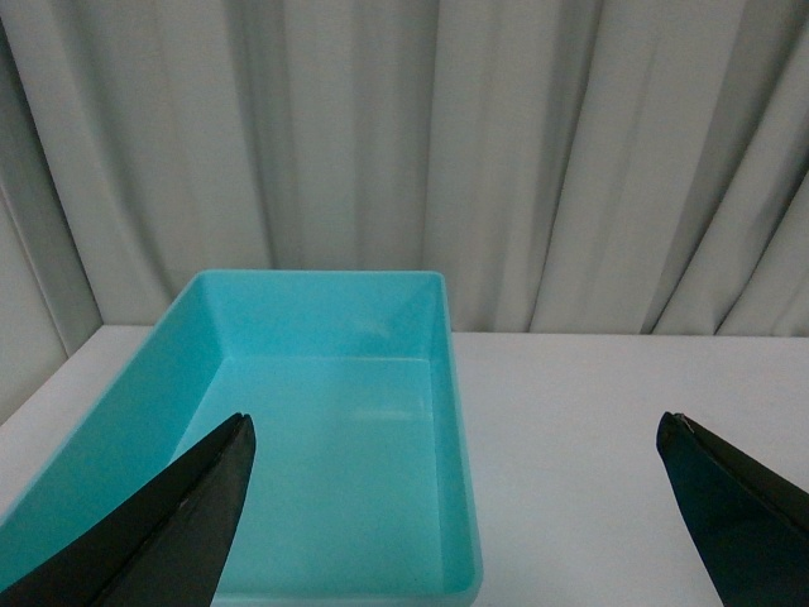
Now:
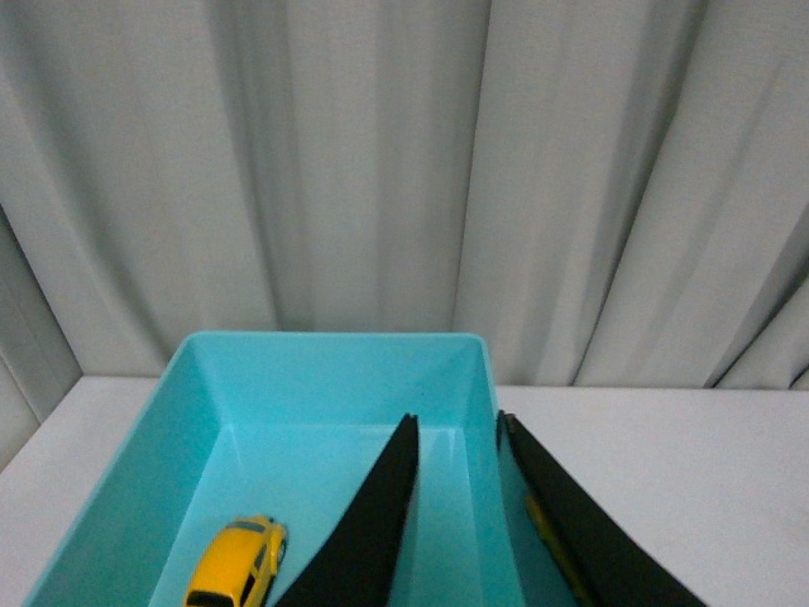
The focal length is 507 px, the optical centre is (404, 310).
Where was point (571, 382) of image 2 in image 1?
[526, 329]
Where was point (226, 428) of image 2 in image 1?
[227, 359]
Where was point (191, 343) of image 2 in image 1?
[200, 278]
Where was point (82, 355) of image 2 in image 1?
[104, 304]
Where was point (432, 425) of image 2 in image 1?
[401, 354]
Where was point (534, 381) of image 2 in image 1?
[493, 327]
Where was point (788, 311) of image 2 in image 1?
[700, 258]
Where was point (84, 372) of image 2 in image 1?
[104, 321]
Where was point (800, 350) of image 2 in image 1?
[717, 297]
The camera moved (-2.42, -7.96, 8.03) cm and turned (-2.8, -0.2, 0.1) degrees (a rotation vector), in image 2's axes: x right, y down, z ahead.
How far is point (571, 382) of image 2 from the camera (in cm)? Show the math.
In image 1: (526, 329)
Lens distortion: small
Corrected for the turn = (526, 329) rotated by (2.8, 0.2, -0.1) degrees = (528, 304)
Disparity in y = 304 - 382 = -78 px
Pixels from centre = 304 - 310 = -6 px
Depth = (focal length × move down - pixels from centre × move ahead) / disparity = (507 × (-7.96) - (-6) × 8.03) / (-78) = (-4035.72 - (-48.18)) / (-78) = -3987.54 / (-78) = 51.1 cm
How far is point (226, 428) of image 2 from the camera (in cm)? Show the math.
In image 1: (227, 359)
Lens distortion: small
Corrected for the turn = (227, 359) rotated by (2.8, 0.2, -0.1) degrees = (230, 334)
Disparity in y = 334 - 428 = -94 px
Pixels from centre = 334 - 310 = 24 px
Depth = (focal length × move down - pixels from centre × move ahead) / disparity = (507 × (-7.96) - 24 × 8.03) / (-94) = (-4035.72 - 192.72) / (-94) = -4228.44 / (-94) = 45.0 cm
